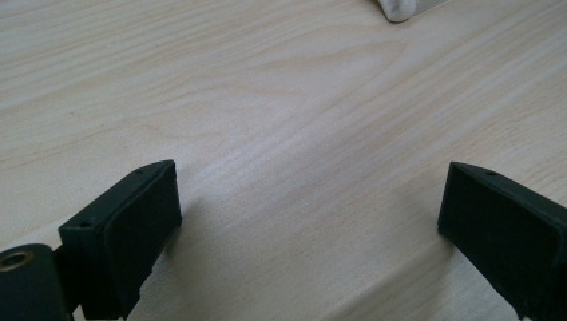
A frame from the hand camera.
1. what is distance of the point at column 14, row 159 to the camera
112 millimetres
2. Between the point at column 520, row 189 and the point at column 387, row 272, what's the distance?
47 millimetres
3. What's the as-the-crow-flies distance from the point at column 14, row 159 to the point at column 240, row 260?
97 millimetres
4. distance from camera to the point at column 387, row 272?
95 millimetres
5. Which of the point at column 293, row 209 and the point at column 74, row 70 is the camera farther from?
The point at column 74, row 70
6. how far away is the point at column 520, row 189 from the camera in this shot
65 millimetres
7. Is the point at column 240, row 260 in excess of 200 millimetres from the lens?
No
